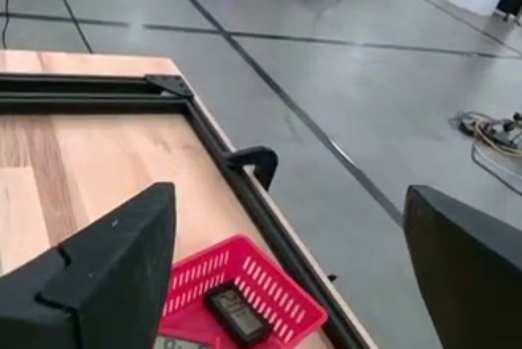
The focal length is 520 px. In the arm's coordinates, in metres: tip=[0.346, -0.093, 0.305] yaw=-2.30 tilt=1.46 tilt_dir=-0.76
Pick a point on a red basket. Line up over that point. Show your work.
Red basket: at (233, 260)
Where the gripper would land: below the picture
Offset right in the picture: about 0.058 m
Offset up in the picture: about 0.288 m
Picture right, in the arm's axes = (cos(yaw), sin(yaw)) = (cos(-2.30), sin(-2.30)) = (-0.666, -0.746)
Picture up, in the arm's axes = (-sin(yaw), cos(yaw)) = (0.746, -0.666)
Move = offset right * picture right + offset up * picture up = 0.058 * (-0.666, -0.746) + 0.288 * (0.746, -0.666) = (0.176, -0.235) m
Target = tip + move = (0.346, -0.093) + (0.176, -0.235) = (0.522, -0.328) m
Distance to move = sqrt(0.176^2 + (-0.235)^2) = 0.294 m
Already lined up (within 0.02 m)? 0.294 >= 0.02, so no
